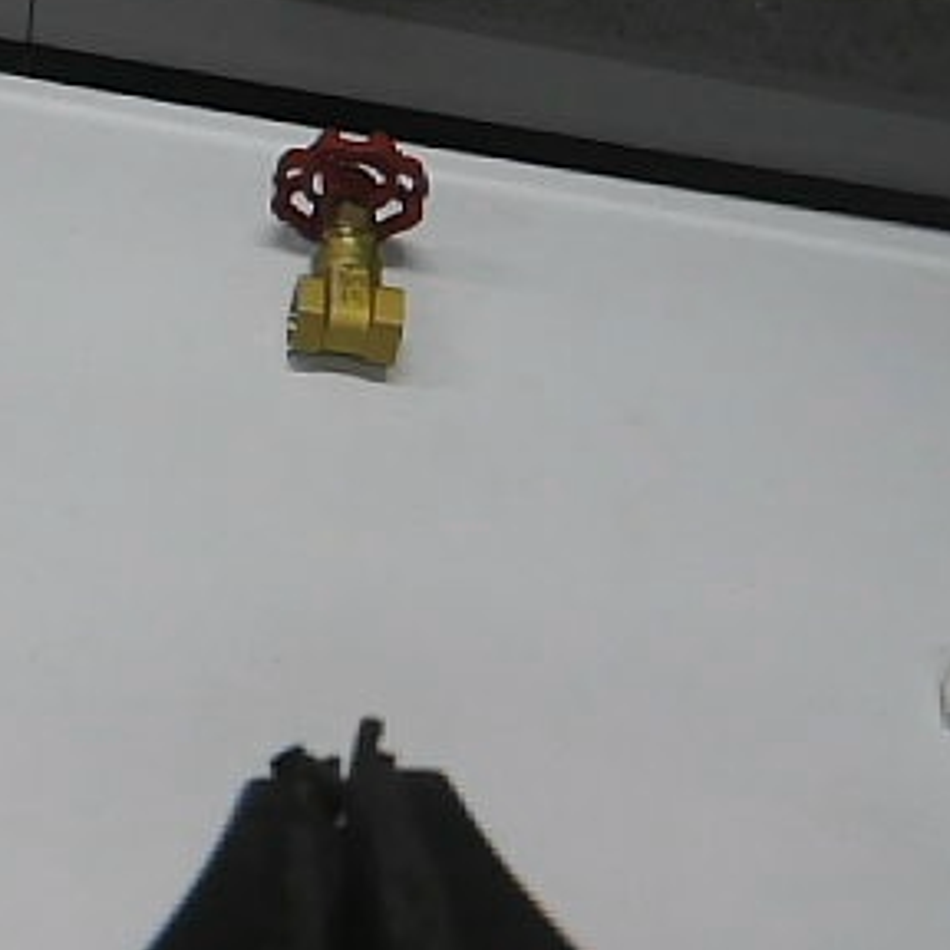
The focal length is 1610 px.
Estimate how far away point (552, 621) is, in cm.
45.6
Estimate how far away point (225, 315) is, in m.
0.515
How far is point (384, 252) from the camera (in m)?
0.554
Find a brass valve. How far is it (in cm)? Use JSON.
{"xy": [351, 189], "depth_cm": 52.3}
